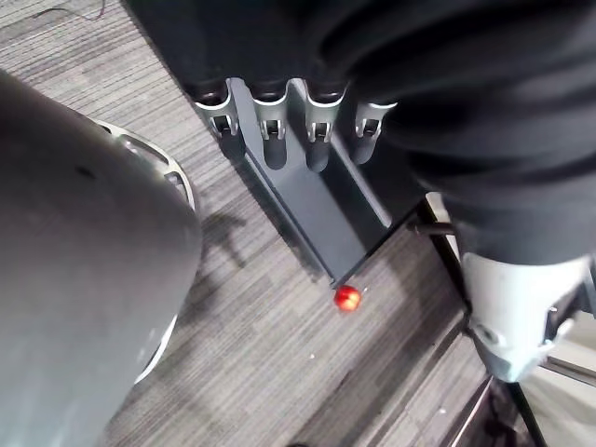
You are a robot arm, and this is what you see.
depth to the surface at (x=163, y=240)	12.4 centimetres
viewer distance to the surface at (x=181, y=313)	53.9 centimetres
dist the surface at (x=163, y=240) to the surface at (x=211, y=195)	45.7 centimetres
the surface at (x=47, y=117) or the surface at (x=145, y=388) farther away	The surface at (x=145, y=388)
camera-to-surface at (x=215, y=172) distance	56.0 centimetres
measured distance the surface at (x=47, y=117) to the surface at (x=181, y=313)	51.1 centimetres
the surface at (x=211, y=195) depth (from camera)	55.8 centimetres
d(the surface at (x=548, y=190), the surface at (x=215, y=172))	56.0 centimetres
